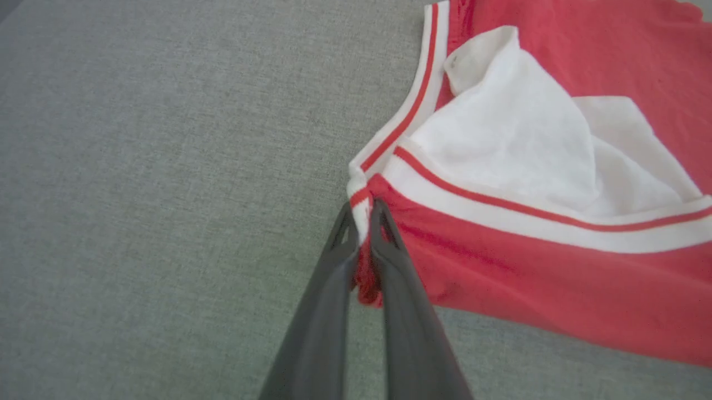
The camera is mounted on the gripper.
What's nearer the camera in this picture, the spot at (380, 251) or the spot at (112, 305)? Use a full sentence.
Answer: In this photo, of the spot at (380, 251) and the spot at (112, 305), the one closer to the camera is the spot at (380, 251).
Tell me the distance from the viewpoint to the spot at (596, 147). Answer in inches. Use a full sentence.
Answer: Seen from the camera, the spot at (596, 147) lies at a depth of 5.2 inches.
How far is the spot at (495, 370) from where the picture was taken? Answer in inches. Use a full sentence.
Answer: The distance between the camera and the spot at (495, 370) comes out to 4.6 inches.
